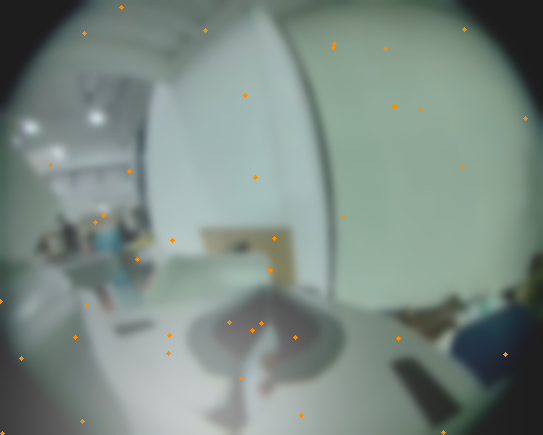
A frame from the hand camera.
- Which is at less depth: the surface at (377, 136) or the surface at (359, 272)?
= surface at (377, 136)
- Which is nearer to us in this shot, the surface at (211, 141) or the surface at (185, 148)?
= surface at (211, 141)
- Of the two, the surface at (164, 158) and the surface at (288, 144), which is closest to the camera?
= surface at (288, 144)
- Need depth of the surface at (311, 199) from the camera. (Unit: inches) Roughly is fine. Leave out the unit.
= 15
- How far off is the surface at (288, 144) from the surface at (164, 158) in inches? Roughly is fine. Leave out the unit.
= 55
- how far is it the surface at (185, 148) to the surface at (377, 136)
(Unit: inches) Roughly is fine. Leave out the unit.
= 45
